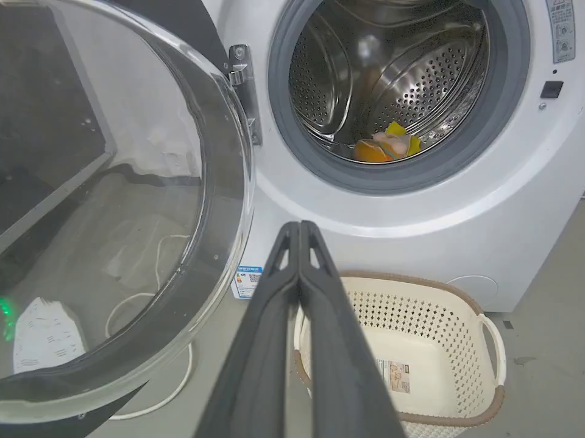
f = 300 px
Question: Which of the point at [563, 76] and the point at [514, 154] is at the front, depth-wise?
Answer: point at [563, 76]

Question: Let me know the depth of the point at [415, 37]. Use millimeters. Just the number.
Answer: 646

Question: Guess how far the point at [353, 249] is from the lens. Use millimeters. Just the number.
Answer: 553

